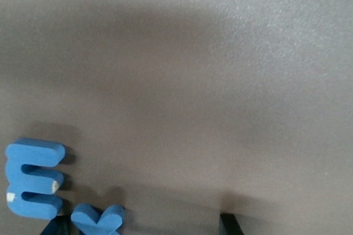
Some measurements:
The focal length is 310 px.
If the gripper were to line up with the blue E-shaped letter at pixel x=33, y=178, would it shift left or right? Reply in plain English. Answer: To bring the tool in line with the blue E-shaped letter at pixel x=33, y=178, nudge it left.
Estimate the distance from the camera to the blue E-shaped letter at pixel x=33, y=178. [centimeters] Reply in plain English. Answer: In camera coordinates, the blue E-shaped letter at pixel x=33, y=178 has a depth of 13.7 cm.
